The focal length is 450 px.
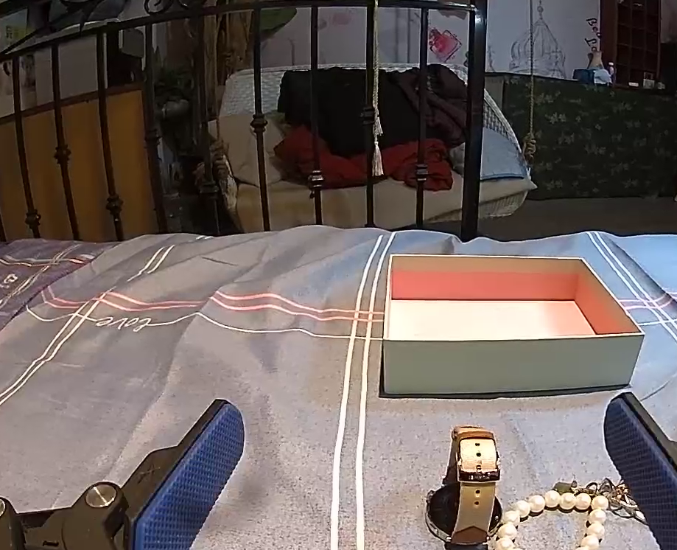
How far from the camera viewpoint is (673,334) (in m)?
0.34

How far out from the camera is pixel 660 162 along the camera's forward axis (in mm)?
2361

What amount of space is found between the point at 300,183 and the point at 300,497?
1.36 meters

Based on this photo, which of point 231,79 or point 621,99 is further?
point 621,99

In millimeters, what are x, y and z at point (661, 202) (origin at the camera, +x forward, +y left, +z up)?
(2350, -2052, 478)

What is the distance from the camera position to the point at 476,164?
94.2 cm

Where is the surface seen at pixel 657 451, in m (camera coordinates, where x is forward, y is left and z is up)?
(0.070, -0.063, -0.037)

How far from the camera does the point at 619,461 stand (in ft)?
0.28

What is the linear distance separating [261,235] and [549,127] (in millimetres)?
2234

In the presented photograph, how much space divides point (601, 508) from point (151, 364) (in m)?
0.34

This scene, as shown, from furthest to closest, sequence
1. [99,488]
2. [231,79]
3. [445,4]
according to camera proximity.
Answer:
[231,79]
[445,4]
[99,488]

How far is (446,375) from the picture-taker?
1.014 feet

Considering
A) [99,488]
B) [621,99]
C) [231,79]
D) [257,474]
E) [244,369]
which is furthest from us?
[621,99]

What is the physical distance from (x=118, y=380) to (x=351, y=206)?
3.701 feet

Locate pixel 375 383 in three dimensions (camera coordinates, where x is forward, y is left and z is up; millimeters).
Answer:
(334, -26, -82)

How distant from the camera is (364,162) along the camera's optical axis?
1464mm

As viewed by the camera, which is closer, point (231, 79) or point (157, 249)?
point (157, 249)

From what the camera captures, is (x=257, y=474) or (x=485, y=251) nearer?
(x=257, y=474)

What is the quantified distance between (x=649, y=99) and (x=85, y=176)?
9.807ft

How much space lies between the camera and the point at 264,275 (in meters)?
0.49

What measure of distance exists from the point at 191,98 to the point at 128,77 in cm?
90.5

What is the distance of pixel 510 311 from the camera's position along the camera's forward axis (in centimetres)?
41.5

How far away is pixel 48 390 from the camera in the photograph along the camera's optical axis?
1.058ft
